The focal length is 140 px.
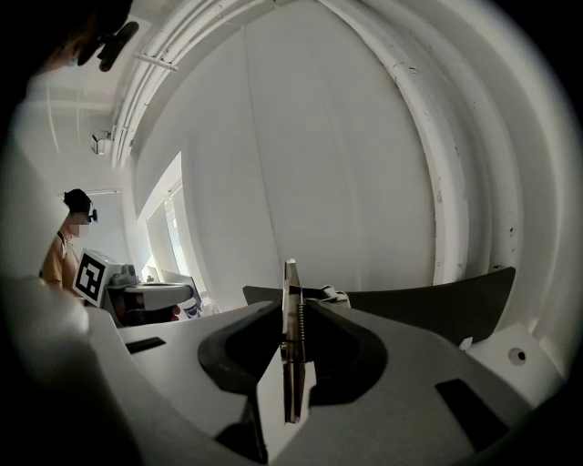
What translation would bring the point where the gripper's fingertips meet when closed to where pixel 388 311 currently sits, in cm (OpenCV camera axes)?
(22.2, 12.1, 14.7)

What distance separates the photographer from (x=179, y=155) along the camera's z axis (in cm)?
66.9

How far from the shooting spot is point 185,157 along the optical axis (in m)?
0.645

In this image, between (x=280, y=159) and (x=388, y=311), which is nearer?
(x=388, y=311)

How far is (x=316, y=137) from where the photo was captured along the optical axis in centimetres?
37.6

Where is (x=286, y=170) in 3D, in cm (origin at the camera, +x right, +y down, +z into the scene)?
(-2.6, -21.8, 43.4)

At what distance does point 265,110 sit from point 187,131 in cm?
63.0

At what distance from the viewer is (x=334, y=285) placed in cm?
43.6

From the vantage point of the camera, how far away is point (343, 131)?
0.341 m

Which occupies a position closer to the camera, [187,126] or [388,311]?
[388,311]

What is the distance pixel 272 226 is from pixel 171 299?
14.82 inches

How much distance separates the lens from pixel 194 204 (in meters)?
0.654

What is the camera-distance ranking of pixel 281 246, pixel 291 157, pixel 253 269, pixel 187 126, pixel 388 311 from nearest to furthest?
pixel 388 311 < pixel 291 157 < pixel 281 246 < pixel 253 269 < pixel 187 126

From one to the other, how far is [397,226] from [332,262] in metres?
0.225

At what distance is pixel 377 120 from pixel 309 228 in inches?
15.70

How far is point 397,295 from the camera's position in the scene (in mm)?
241

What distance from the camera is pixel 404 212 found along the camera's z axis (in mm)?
319

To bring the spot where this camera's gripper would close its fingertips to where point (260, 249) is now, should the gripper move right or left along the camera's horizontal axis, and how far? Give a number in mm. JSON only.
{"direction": "left", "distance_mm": 122}

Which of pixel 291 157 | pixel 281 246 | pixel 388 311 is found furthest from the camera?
pixel 281 246

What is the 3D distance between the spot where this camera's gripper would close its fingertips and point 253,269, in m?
0.483

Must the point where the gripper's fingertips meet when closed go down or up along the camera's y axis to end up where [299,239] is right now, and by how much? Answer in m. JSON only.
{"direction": "up", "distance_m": 0.039}

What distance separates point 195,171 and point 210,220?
30.6 cm

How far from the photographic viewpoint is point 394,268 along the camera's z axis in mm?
352

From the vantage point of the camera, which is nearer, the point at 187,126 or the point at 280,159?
the point at 280,159

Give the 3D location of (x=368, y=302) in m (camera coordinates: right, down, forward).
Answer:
(0.167, 0.151, 0.270)

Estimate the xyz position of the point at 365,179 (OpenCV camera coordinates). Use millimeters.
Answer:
(202, -159, 348)

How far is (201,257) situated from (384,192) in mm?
893
